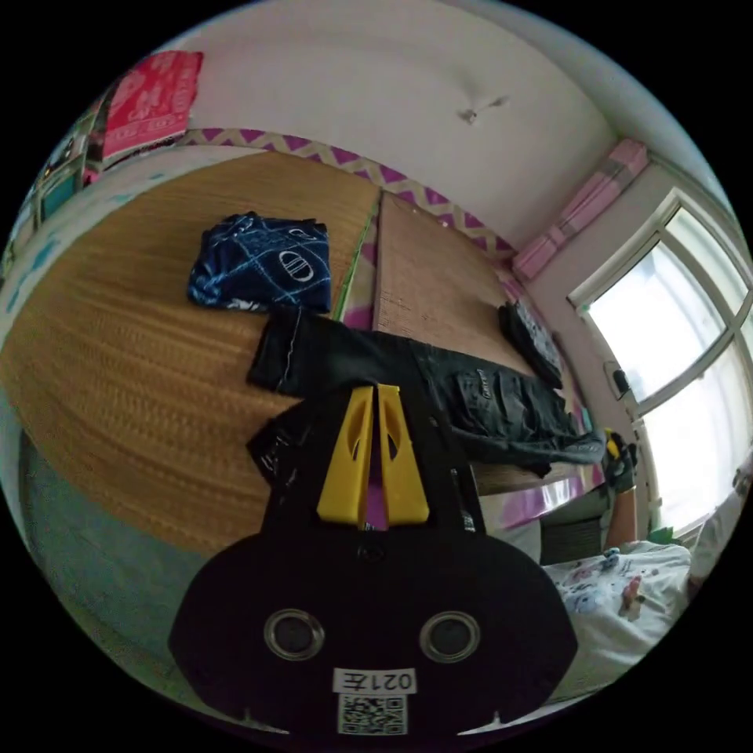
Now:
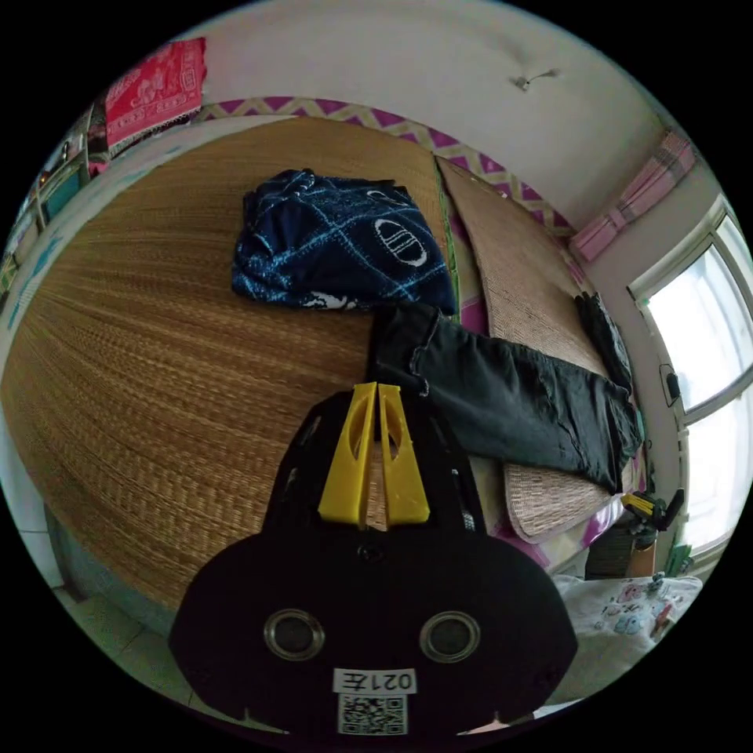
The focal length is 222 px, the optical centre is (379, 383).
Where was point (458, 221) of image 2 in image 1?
[375, 248]
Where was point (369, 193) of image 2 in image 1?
[290, 231]
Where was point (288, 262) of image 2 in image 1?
[221, 280]
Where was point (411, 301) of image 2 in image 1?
[293, 303]
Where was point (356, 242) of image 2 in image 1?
[266, 267]
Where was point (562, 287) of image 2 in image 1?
[483, 299]
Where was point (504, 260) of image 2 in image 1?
[413, 277]
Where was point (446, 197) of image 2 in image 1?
[374, 228]
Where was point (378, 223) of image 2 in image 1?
[282, 254]
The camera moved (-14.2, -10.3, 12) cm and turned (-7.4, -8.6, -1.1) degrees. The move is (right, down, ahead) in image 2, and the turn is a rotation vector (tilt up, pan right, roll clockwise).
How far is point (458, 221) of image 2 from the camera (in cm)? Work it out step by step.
Match in image 1: (375, 248)
Lens distortion: too large to triangulate
Depth ≈ 55.8 cm
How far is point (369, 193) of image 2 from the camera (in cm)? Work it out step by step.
Match in image 1: (290, 231)
Lens distortion: too large to triangulate
Depth ≈ 34.8 cm
